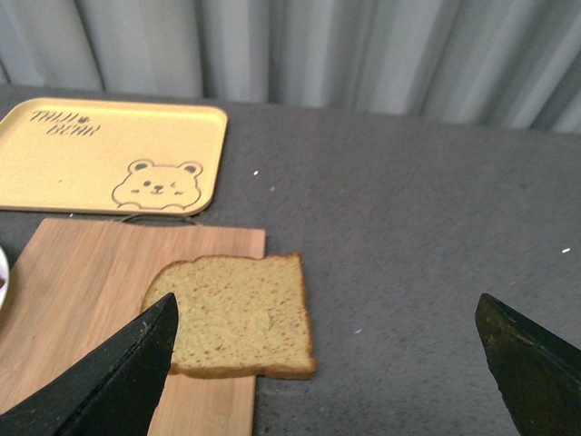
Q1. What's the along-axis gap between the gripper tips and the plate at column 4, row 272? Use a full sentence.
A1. Moving straight along its axis, the tool tip reaches the level of the plate at column 4, row 272 after 176 mm.

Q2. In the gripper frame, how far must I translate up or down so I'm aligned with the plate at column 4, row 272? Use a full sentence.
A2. For the arm to point straight at the plate at column 4, row 272, its up/down shift in gripper coordinates is 127 mm down.

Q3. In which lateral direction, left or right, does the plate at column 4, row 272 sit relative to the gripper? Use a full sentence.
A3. Measured against the claw, the plate at column 4, row 272 lies left.

